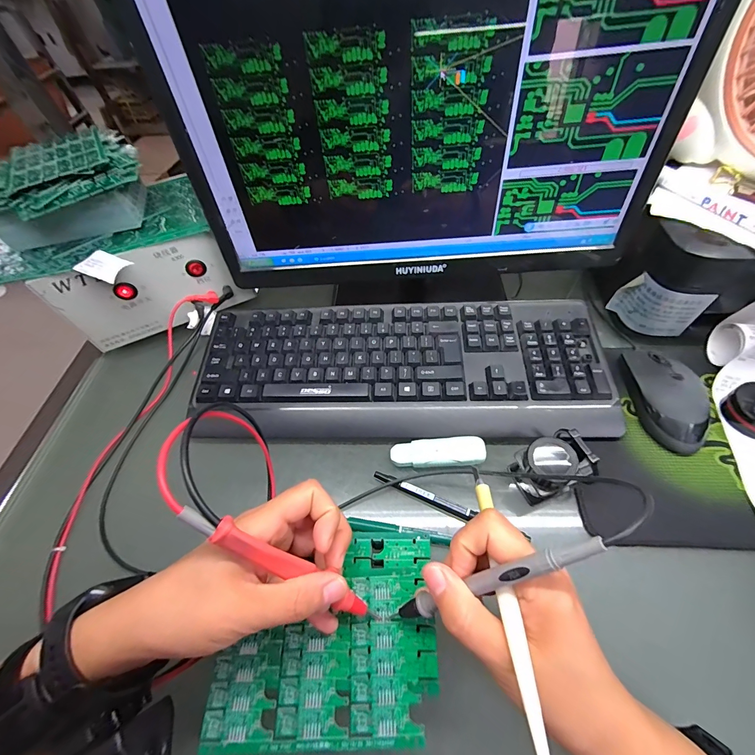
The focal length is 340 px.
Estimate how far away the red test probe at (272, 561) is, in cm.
19.2
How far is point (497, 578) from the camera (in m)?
0.181
